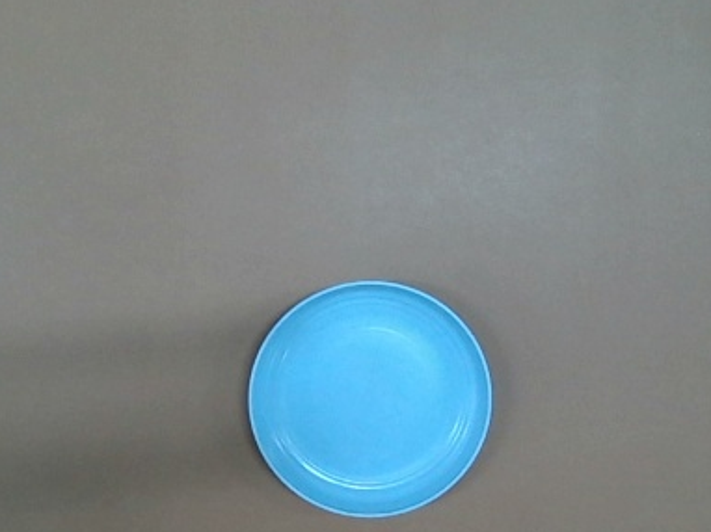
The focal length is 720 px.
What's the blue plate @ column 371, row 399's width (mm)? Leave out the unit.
198
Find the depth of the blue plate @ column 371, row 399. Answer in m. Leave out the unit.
0.603
